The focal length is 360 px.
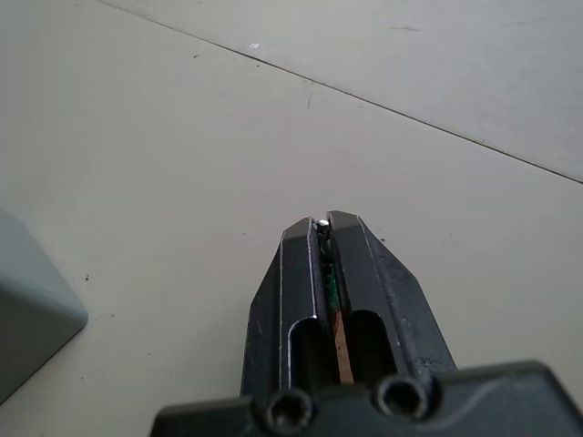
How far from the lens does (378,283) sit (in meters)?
0.066

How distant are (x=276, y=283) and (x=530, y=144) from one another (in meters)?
0.123

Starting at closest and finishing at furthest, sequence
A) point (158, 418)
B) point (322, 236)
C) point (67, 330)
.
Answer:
1. point (158, 418)
2. point (322, 236)
3. point (67, 330)

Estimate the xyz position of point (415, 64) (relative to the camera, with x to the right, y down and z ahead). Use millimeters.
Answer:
(58, -72, 168)

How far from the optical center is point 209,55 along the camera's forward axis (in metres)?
0.183

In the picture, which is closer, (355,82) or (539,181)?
(539,181)

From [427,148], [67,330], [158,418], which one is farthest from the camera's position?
[427,148]

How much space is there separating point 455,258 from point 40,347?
131 millimetres

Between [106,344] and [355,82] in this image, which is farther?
[355,82]

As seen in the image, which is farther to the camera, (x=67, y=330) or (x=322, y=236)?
(x=67, y=330)

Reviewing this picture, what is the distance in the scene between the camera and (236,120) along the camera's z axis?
15.5cm

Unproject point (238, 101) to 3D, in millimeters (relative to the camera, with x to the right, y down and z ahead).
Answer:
(-24, -52, 162)

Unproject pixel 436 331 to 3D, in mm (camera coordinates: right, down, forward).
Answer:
(25, 19, 61)

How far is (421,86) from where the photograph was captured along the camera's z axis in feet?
0.522

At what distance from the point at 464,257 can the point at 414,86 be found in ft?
0.278

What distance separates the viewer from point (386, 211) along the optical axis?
0.407ft

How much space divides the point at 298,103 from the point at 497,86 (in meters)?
0.088

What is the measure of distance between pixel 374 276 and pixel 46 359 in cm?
11.1

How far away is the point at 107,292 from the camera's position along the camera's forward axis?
0.383 feet

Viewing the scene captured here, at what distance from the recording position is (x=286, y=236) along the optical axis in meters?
0.088

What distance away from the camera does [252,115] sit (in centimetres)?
15.6

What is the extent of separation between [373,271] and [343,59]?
0.136 m

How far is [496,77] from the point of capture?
0.159 m
